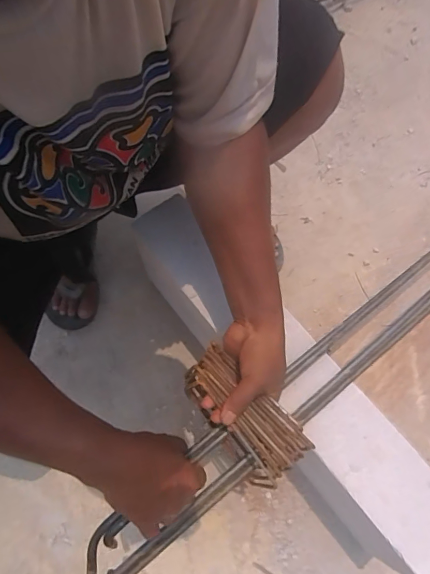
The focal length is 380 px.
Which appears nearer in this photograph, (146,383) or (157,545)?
(157,545)

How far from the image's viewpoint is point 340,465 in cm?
47.9

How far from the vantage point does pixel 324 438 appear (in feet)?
1.620

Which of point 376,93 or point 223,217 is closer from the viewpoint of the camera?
point 223,217

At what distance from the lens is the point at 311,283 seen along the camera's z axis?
819 millimetres

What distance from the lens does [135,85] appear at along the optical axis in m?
0.289

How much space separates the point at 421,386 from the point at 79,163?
0.716m

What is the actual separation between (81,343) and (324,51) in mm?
637

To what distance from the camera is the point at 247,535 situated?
632mm

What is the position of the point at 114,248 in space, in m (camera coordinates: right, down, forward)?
(-0.206, -0.078, 0.785)

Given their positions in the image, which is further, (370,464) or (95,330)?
(95,330)

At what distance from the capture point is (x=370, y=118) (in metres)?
1.026

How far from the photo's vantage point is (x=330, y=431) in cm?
49.8

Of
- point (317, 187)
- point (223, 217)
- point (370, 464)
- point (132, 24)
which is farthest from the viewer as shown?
point (317, 187)

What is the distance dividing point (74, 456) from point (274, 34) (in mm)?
419

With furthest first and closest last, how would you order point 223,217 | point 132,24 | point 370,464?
1. point 370,464
2. point 223,217
3. point 132,24

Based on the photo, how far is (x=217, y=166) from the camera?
1.273 feet

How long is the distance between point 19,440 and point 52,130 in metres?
0.257

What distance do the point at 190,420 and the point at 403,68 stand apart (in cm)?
113.2

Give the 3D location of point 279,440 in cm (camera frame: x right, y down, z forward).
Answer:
(7.4, 17.5, 43.7)

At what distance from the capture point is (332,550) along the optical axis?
2.063 ft

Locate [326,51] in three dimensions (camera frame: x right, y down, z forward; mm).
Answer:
(113, -238, 388)

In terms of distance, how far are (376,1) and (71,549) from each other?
1654 millimetres
